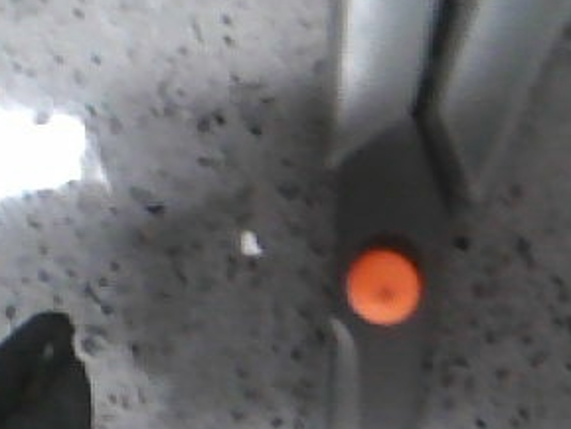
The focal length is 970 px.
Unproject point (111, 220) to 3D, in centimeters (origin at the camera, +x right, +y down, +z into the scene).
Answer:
(-2.5, 0.1, 14.3)

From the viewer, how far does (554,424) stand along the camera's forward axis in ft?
0.49

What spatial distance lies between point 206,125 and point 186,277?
0.02 meters

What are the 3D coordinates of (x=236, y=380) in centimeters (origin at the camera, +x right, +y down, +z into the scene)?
(-0.7, 2.4, 14.9)

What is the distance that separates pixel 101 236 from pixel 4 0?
36 millimetres

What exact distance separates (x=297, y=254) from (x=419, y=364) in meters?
0.02

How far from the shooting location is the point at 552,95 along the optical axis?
0.14 m

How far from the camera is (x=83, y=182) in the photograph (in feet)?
0.46

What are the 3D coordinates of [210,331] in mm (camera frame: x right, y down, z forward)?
(-11, 17, 147)

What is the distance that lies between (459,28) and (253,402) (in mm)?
63

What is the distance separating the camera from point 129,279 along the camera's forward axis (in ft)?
0.48

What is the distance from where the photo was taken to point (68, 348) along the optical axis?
111 millimetres

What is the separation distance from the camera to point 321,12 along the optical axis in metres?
0.14

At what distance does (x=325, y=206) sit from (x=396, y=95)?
0.02 metres

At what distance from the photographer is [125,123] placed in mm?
139

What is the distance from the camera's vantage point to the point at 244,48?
0.14m

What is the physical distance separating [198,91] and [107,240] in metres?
0.03

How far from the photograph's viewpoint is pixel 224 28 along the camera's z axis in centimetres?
13.5
